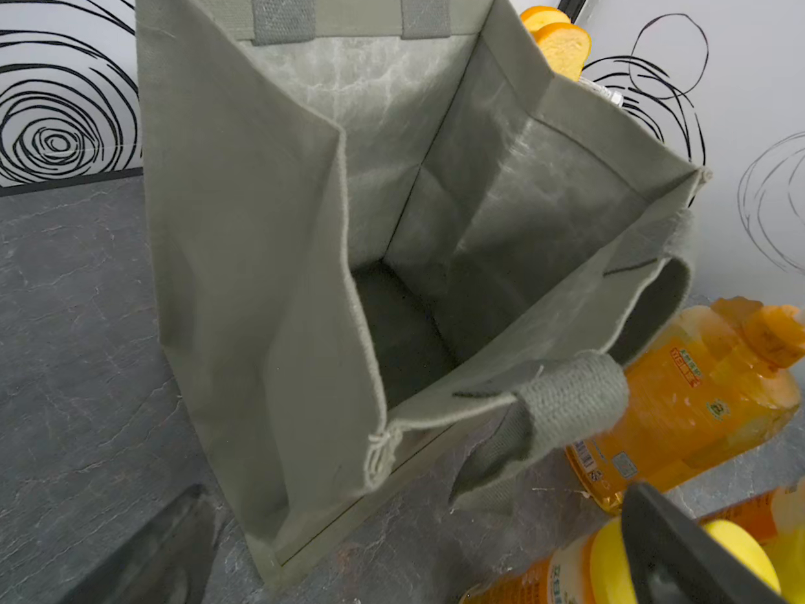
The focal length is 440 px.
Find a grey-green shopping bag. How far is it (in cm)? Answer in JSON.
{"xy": [268, 196], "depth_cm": 18.0}
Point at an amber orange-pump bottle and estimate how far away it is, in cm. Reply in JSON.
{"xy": [694, 397], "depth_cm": 30.9}
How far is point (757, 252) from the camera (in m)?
0.654
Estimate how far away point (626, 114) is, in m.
0.252
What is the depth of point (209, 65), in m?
0.170
